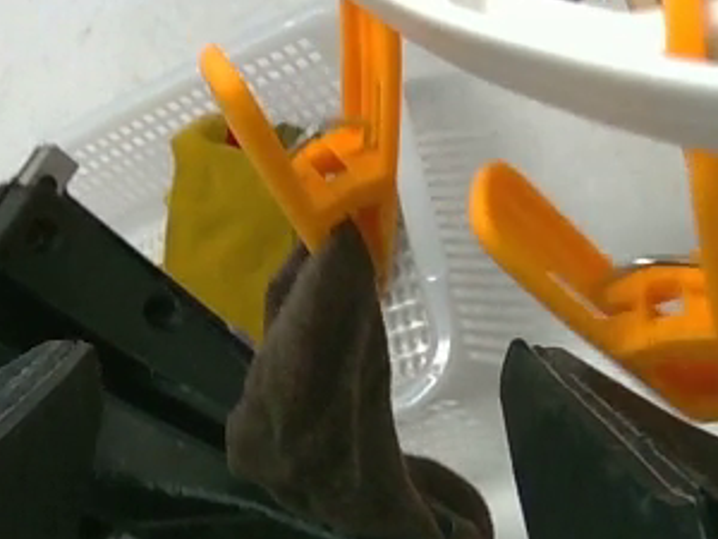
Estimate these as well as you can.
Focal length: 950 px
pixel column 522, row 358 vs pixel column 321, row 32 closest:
pixel column 522, row 358
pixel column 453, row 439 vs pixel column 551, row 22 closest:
pixel column 551, row 22
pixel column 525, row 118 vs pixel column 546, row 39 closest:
pixel column 546, row 39
